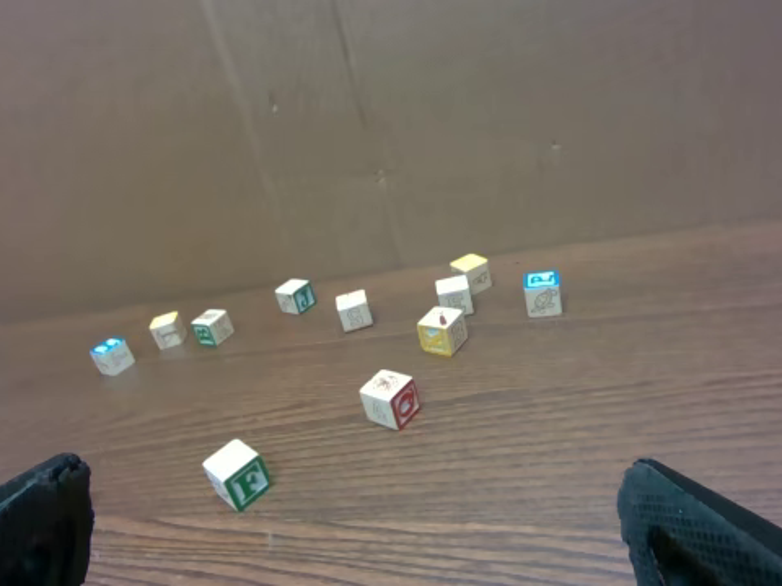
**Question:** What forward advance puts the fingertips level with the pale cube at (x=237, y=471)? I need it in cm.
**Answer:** Close to 19.5 centimeters.

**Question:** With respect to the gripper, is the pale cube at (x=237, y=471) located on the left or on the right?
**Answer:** My answer: left.

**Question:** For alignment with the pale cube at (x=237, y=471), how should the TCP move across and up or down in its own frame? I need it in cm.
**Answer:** It's 8.8 centimeters to the left and 18.2 centimeters down.

